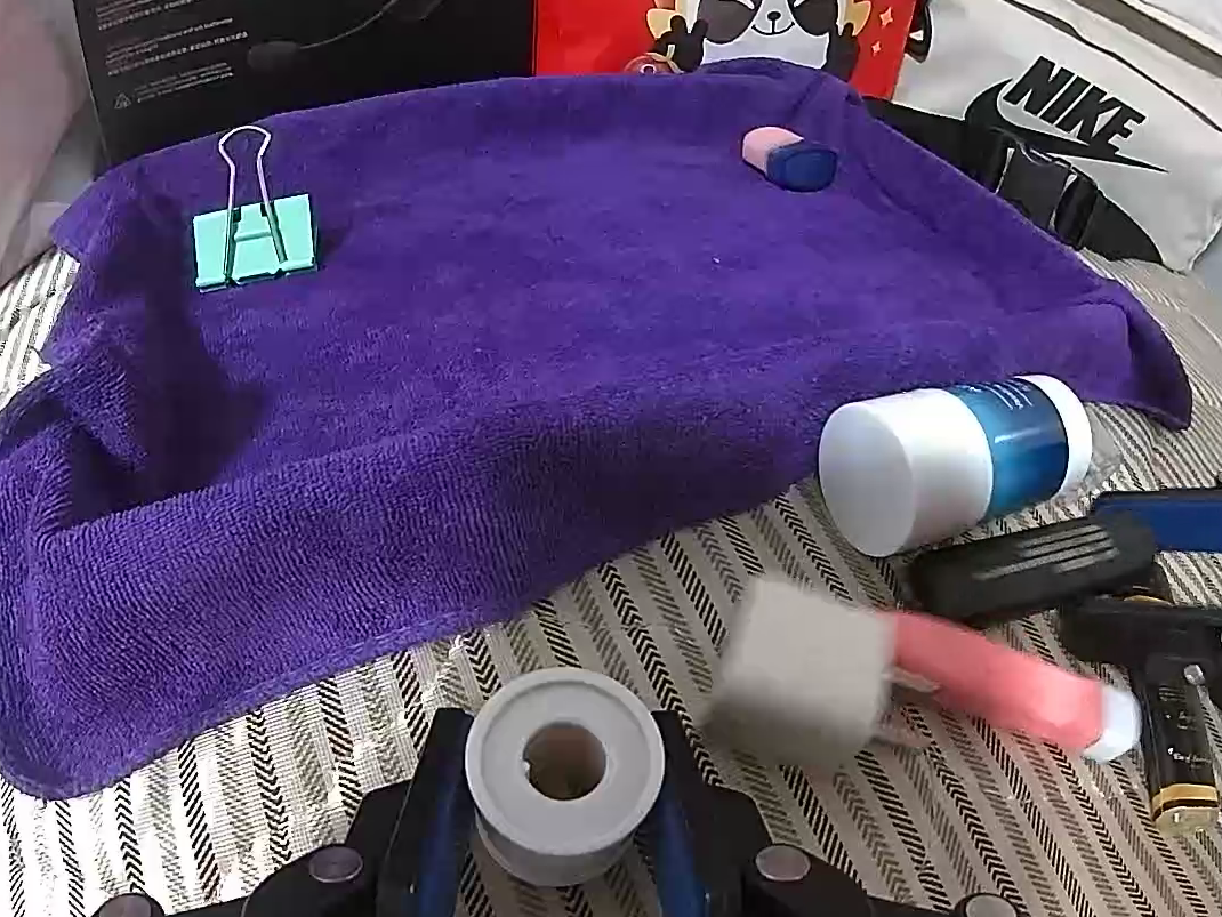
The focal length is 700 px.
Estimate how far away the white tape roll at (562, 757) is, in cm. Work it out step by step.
True span: about 2.8 cm
Edges: (471, 797), (664, 754)
Span in the image = sqrt((664 - 471)^2 + (797 - 754)^2) = 198 px
Depth = focal length * true span / span in the image = 700 * 2.8 / 198 = 9.9 cm
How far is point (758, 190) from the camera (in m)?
0.260
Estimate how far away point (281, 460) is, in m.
0.160
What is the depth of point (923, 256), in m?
0.241
